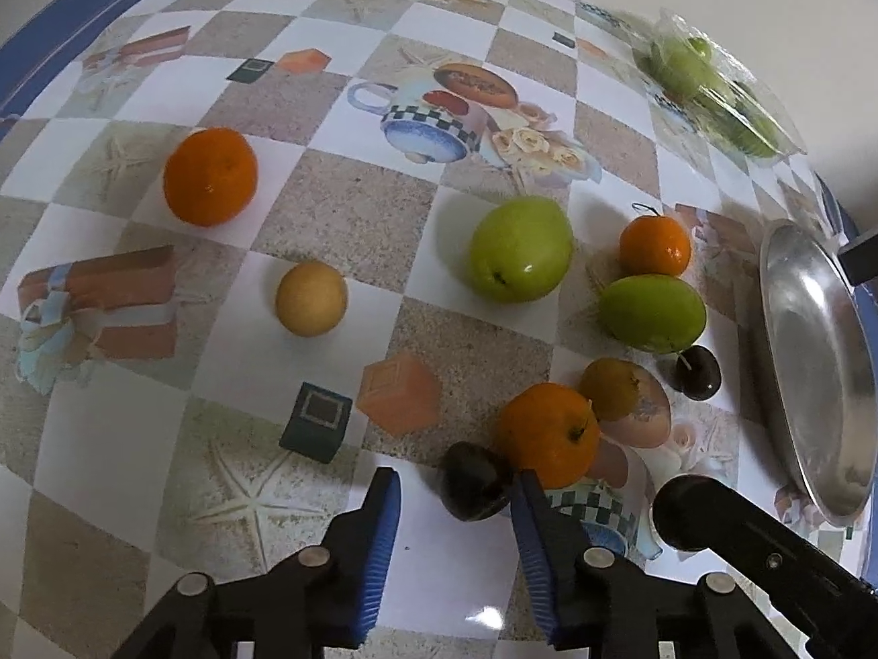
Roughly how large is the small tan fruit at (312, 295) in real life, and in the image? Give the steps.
Physical span ≈ 2.6 cm
Endpoints: (294, 333), (328, 265)
Apparent span = √((328 - 294)² + (333 - 265)²) = 76 px
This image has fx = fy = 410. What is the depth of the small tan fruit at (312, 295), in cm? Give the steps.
Distance from the camera = focal length · physical span / apparent span = 410 · 2.6 / 76 = 14.0 cm
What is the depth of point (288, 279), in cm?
12.9
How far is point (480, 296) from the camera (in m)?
0.168
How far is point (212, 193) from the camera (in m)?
0.121
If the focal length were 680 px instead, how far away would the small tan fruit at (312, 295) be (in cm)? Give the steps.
Distance from the camera = focal length · physical span / apparent span = 680 · 2.6 / 76 = 23.3 cm
